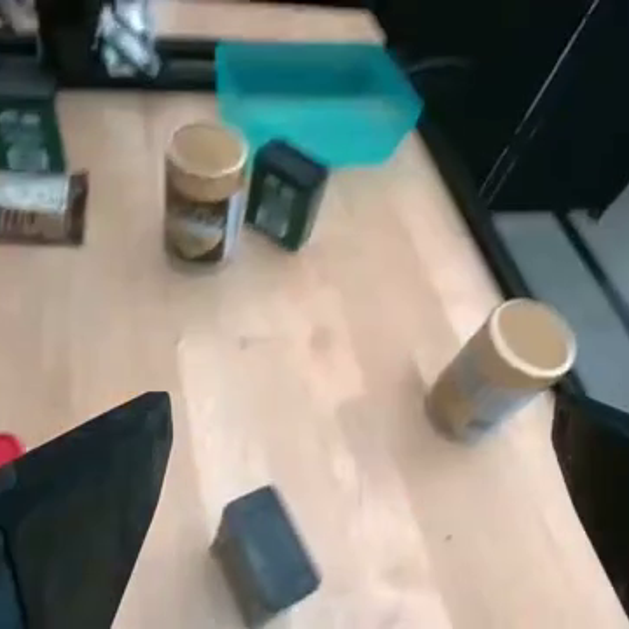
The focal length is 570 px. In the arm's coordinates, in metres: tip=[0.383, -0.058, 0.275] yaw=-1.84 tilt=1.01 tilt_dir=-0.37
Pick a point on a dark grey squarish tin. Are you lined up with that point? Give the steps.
Dark grey squarish tin: pixel (266, 551)
Spot straight below the gripper: (266, 606)
Gap right in the image ≈ -0.001 m
Gap up in the image ≈ 0.026 m
Image right, in the arm's axes = (cos(yaw), sin(yaw)) = (cos(-1.84), sin(-1.84)) = (-0.266, -0.964)
Image up, in the arm's axes = (-sin(yaw), cos(yaw)) = (0.964, -0.266)
Move = gap right * image right + gap up * image up = -0.001 * (-0.266, -0.964) + 0.026 * (0.964, -0.266) = (0.025, -0.006) m
Goal = tip + move = (0.383, -0.058) + (0.025, -0.006) = (0.408, -0.064) m
Distance to move = sqrt(0.025^2 + (-0.006)^2) = 0.026 m
Lined up (within 0.02 m)? 0.026 >= 0.02, so no
